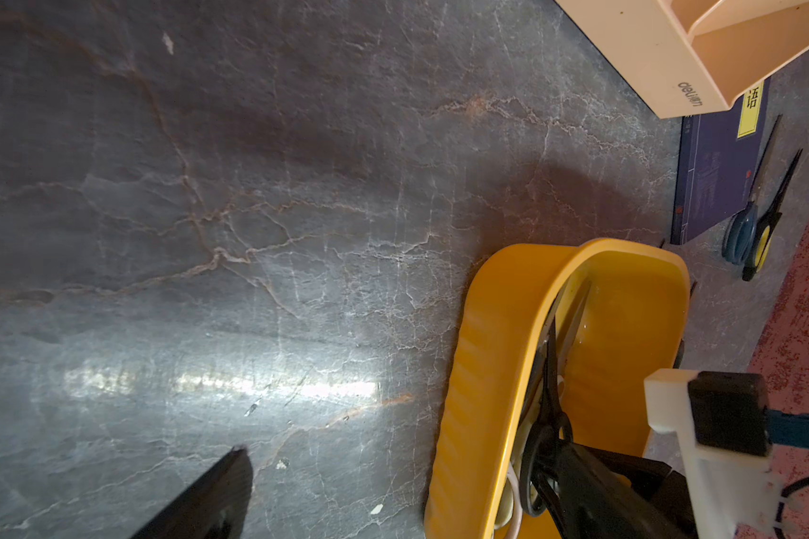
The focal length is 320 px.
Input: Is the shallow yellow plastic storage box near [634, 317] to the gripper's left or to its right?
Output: The answer is right.
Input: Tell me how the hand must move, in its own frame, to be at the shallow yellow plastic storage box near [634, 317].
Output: It's 0.176 metres to the right, 0.045 metres down and 0.146 metres forward.
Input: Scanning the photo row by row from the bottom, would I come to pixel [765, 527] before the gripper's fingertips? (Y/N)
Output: Y.
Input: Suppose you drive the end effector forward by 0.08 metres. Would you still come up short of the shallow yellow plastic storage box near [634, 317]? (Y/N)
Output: Y.
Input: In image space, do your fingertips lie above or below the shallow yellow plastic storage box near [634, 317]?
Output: In the 2D image, the fingertips are below the shallow yellow plastic storage box near [634, 317].
